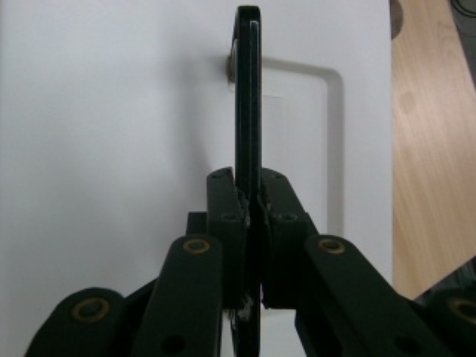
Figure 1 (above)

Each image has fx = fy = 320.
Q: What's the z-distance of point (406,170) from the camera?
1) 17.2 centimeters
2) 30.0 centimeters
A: 2) 30.0 centimeters
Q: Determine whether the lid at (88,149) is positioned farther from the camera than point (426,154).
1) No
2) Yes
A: 1) No
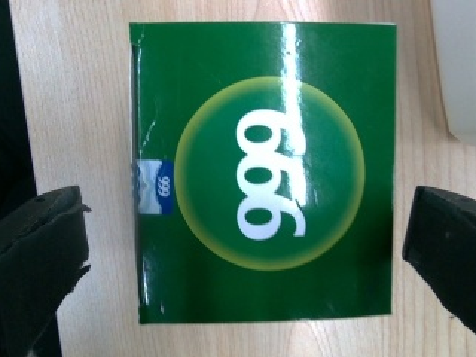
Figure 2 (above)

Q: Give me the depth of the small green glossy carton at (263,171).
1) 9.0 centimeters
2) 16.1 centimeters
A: 1) 9.0 centimeters
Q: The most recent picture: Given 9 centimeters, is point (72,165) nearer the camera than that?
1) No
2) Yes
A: 1) No
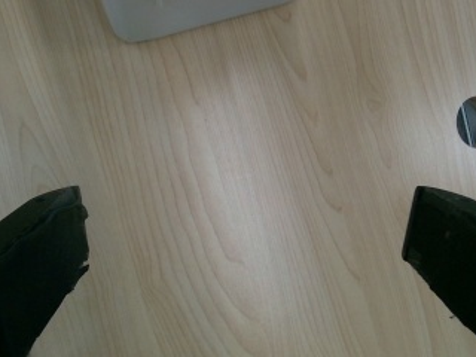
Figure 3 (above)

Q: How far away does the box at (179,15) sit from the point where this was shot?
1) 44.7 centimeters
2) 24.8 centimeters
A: 2) 24.8 centimeters
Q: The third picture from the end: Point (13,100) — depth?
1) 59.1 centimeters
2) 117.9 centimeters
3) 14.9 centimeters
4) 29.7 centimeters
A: 3) 14.9 centimeters
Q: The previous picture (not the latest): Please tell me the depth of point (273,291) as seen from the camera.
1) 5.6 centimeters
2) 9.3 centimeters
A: 2) 9.3 centimeters
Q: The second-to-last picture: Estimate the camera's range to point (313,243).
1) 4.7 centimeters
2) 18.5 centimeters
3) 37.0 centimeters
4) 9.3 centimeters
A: 4) 9.3 centimeters
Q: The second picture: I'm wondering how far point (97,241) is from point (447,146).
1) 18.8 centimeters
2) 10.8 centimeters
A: 1) 18.8 centimeters
